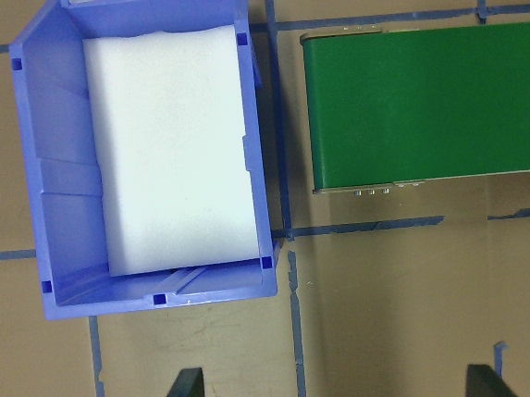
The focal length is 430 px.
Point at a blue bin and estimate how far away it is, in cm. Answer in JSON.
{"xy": [79, 287], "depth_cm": 41.0}
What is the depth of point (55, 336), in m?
0.510
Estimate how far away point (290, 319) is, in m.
0.510
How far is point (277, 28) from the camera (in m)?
0.491
